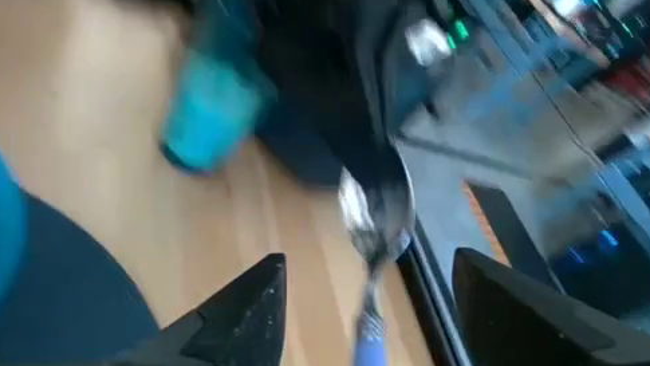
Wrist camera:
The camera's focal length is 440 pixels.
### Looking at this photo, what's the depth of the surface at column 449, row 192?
250 cm

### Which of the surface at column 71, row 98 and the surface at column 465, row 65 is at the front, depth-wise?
the surface at column 71, row 98

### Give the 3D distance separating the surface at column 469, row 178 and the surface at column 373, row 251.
273 cm

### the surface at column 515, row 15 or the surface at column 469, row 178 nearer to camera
the surface at column 469, row 178

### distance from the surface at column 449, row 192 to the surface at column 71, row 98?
233 cm

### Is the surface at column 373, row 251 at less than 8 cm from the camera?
no

